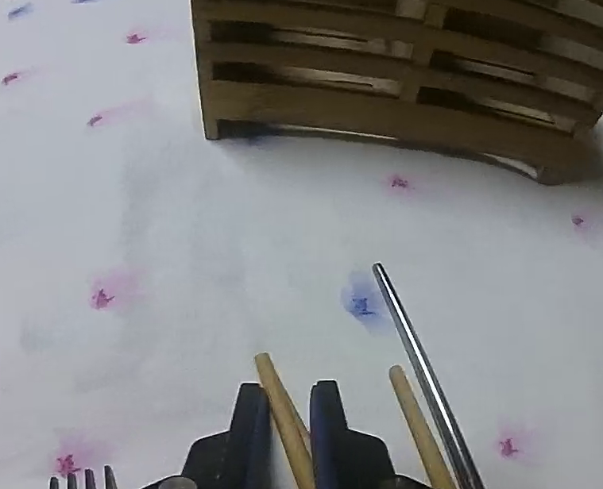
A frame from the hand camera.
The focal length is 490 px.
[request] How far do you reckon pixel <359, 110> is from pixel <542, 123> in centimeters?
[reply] approximately 6.8 cm
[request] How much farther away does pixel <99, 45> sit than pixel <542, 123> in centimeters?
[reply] approximately 3.4 cm
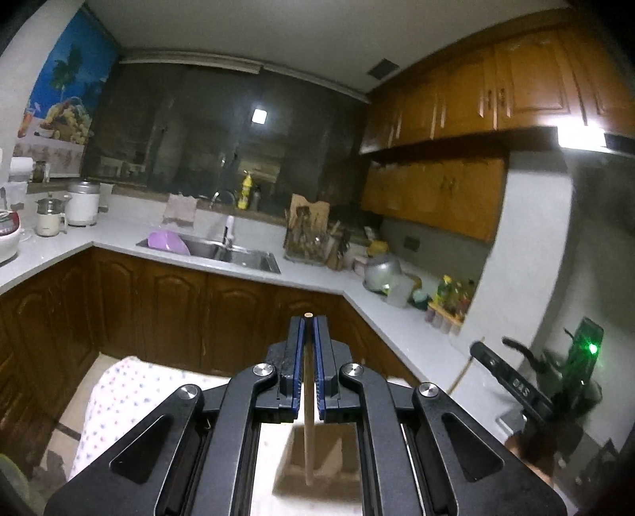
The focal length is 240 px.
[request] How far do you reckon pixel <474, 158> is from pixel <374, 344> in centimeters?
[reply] approximately 95.3 cm
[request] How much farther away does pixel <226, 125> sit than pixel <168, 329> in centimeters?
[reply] approximately 44.0 cm
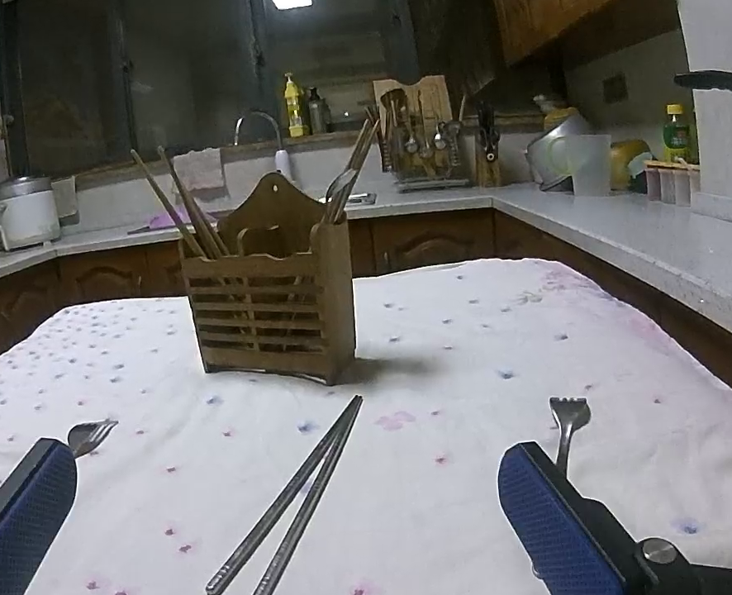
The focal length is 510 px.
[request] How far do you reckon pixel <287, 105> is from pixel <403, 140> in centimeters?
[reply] approximately 49.9 cm
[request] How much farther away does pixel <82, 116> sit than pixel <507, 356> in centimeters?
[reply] approximately 161.2 cm
